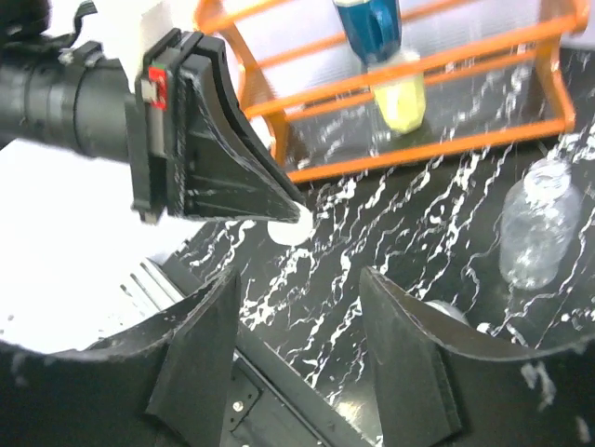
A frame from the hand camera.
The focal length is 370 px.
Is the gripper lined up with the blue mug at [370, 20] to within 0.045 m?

No.

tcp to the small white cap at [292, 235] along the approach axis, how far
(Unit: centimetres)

7.8 cm.

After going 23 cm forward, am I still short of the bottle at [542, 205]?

No.

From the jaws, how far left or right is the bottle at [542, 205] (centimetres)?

Right by 21.8 cm.

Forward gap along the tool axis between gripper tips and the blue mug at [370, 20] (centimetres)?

42.0 cm.

